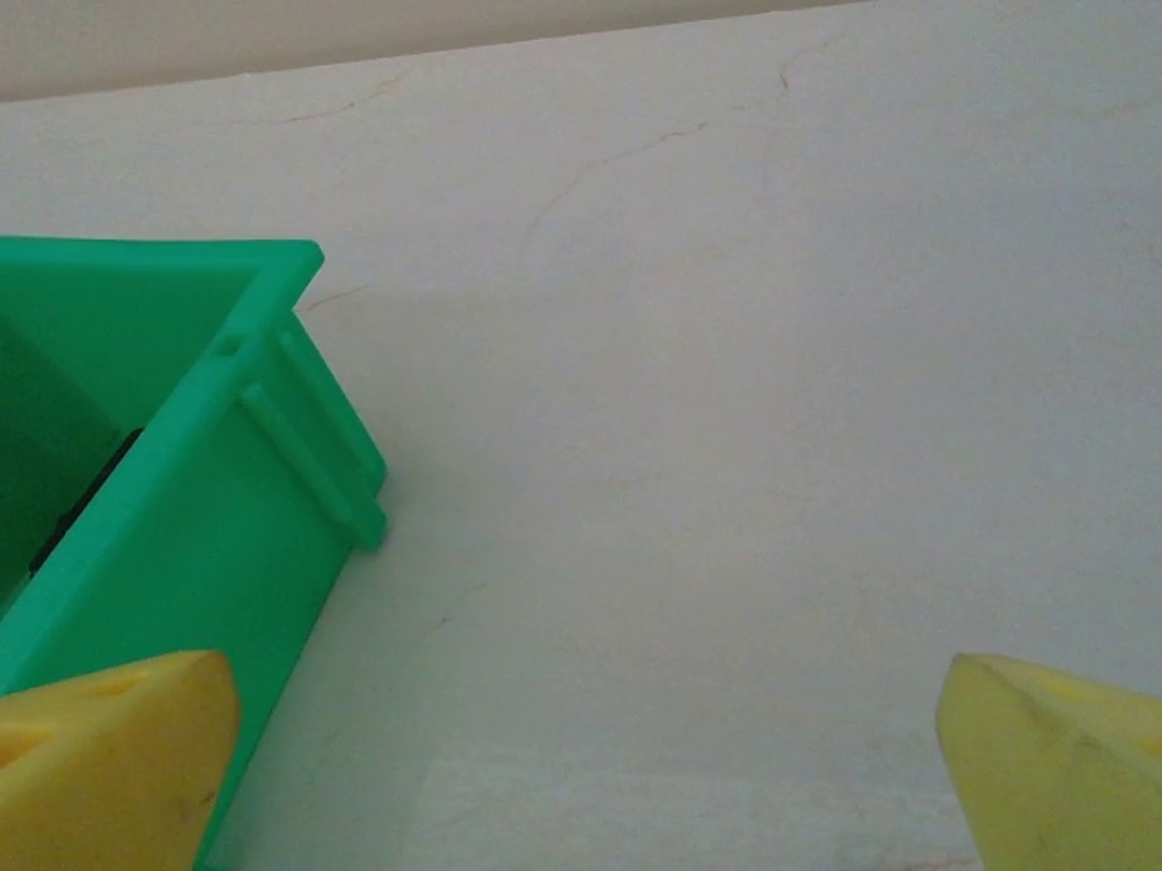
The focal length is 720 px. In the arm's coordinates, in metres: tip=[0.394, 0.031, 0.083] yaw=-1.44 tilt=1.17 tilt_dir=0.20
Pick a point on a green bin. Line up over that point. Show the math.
Green bin: pixel (182, 472)
Spot straight below the gripper: (639, 815)
Offset right in the picture ≈ -0.076 m
Offset up in the picture ≈ 0.043 m
Picture right, in the arm's axes = (cos(yaw), sin(yaw)) = (cos(-1.44), sin(-1.44)) = (0.130, -0.991)
Picture up, in the arm's axes = (-sin(yaw), cos(yaw)) = (0.991, 0.130)
Move = offset right · picture right + offset up · picture up = -0.076 · (0.130, -0.991) + 0.043 · (0.991, 0.130) = (0.033, 0.081) m
Goal = tip + move = (0.394, 0.031) + (0.033, 0.081) = (0.427, 0.112) m
Length of the move = √(0.033² + 0.081²) = 0.087 m
Lined up already (within 0.02 m)? 0.087 ≥ 0.02, so no
